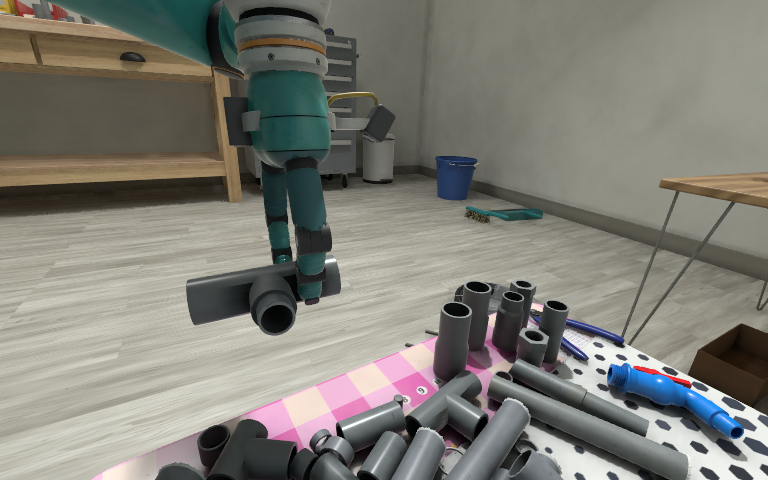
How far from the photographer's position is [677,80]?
146.5 centimetres

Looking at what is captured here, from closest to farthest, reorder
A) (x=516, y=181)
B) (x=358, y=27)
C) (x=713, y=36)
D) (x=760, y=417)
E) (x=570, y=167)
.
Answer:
(x=760, y=417), (x=713, y=36), (x=570, y=167), (x=516, y=181), (x=358, y=27)

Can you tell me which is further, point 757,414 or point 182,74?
point 182,74

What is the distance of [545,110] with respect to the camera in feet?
6.653

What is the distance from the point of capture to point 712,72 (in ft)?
4.478

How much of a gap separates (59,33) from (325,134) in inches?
79.53

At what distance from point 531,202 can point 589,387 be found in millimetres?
1975

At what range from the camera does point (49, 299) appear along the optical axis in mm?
1014

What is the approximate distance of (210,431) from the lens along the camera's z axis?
0.302m

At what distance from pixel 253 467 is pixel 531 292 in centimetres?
36.8

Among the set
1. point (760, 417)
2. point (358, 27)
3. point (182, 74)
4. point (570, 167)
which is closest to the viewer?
point (760, 417)

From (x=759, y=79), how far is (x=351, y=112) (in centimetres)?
192.8

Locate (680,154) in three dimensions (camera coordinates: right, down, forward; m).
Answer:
(1.277, -0.368, 1.490)

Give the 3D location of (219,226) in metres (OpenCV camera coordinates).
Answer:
(-0.794, -0.065, 1.670)

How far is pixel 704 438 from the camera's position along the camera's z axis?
328 millimetres

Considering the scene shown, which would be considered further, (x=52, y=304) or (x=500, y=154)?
(x=500, y=154)

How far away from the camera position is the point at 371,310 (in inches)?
40.13

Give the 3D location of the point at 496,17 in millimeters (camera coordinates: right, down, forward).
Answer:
(731, -1445, 2248)

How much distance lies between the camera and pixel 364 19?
103.11 inches

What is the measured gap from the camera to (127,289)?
42.66 inches

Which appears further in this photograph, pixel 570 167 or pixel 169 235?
pixel 570 167

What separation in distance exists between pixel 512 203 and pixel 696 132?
3.276 feet

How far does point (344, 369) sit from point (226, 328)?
35.5 centimetres
